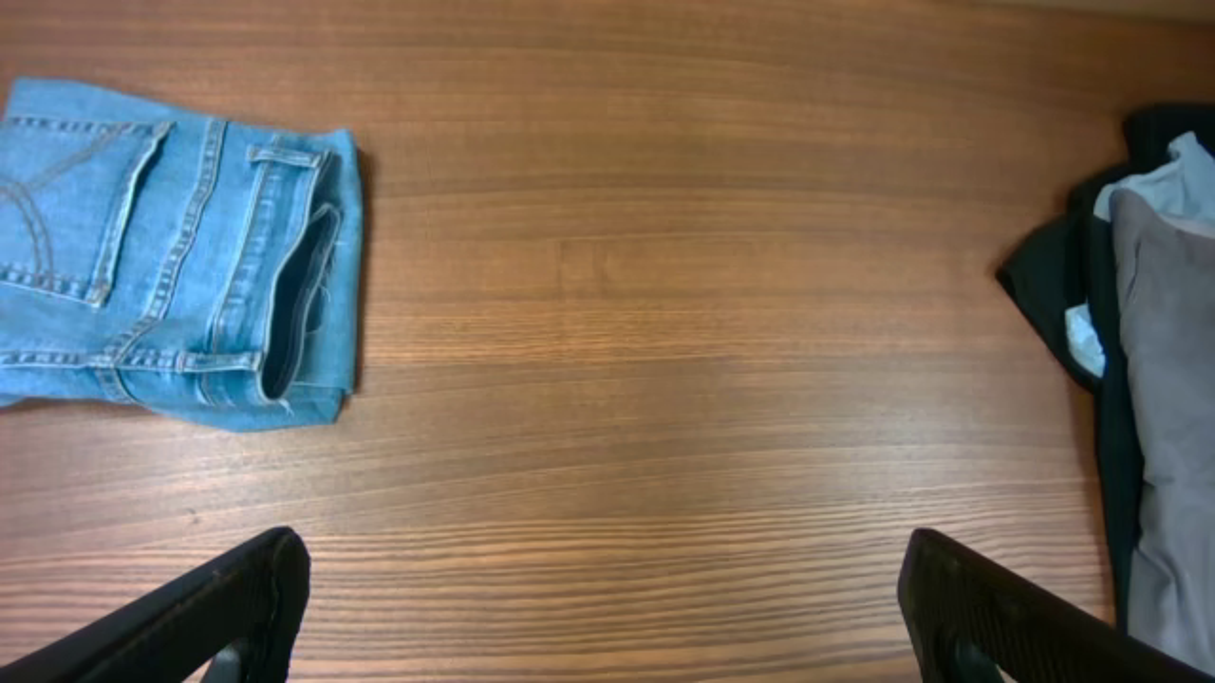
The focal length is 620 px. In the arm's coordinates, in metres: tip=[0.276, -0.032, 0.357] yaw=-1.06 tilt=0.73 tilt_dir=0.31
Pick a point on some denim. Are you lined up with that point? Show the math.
Denim: at (183, 211)
Where the gripper would land if lowered straight down: (519, 515)
Error right in the picture ~ -0.235 m
Error up in the picture ~ 0.197 m
Picture right, in the arm's axes = (cos(yaw), sin(yaw)) = (cos(-1.06), sin(-1.06)) = (0.489, -0.872)
Picture up, in the arm's axes = (-sin(yaw), cos(yaw)) = (0.872, 0.489)
Move = error right * picture right + error up * picture up = -0.235 * (0.489, -0.872) + 0.197 * (0.872, 0.489) = (0.057, 0.301) m
New position = tip + move = (0.276, -0.032) + (0.057, 0.301) = (0.333, 0.269) m
Distance to move = sqrt(0.057**2 + 0.301**2) = 0.306 m
Lined up (within 0.02 m)? 0.306 >= 0.02, so no
